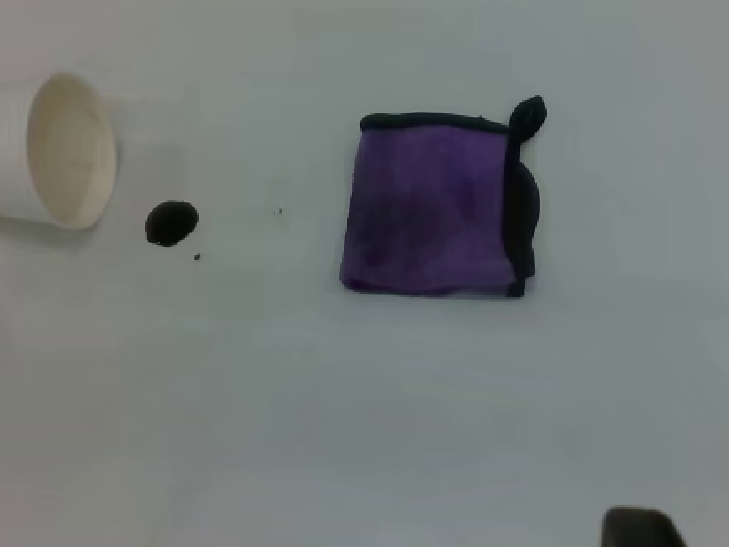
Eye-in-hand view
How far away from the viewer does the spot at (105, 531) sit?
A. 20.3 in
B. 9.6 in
A
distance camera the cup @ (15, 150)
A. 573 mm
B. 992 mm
A
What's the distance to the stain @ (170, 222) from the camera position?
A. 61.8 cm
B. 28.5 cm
A
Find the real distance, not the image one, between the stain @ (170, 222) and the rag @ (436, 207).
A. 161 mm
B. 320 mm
A
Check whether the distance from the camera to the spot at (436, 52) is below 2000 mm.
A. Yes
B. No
A
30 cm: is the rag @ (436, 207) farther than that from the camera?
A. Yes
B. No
A
